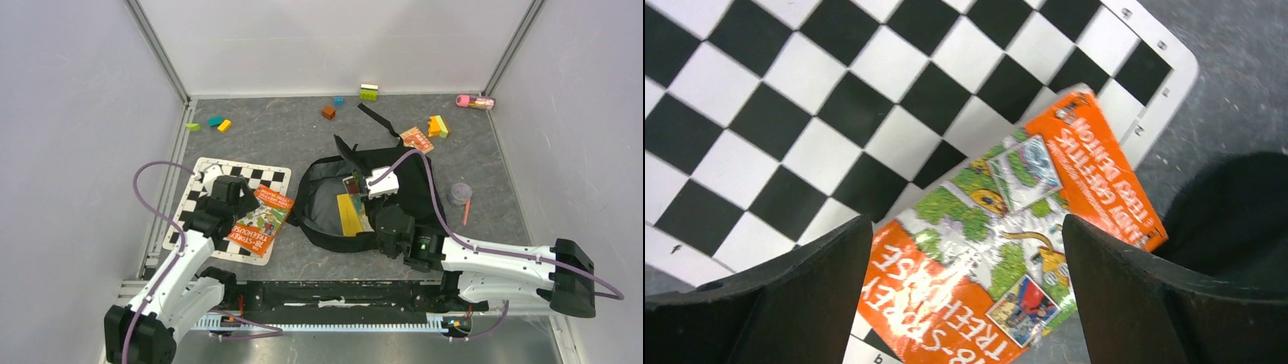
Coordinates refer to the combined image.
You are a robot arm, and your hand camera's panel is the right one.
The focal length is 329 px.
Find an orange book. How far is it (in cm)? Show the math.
Pixel: (1010, 251)
Endpoints: (883, 340), (1127, 163)
Size in the image = √((1127 - 883)² + (340 - 163)²) = 301 px
True size ≈ 19.5 cm
Depth = focal length × true size / size in the image = 329 × 19.5 / 301 = 21.3 cm
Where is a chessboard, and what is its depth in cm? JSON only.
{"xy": [797, 114], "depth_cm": 20.5}
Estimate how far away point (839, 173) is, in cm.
21.2
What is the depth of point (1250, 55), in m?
0.263
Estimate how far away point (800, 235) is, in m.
0.211
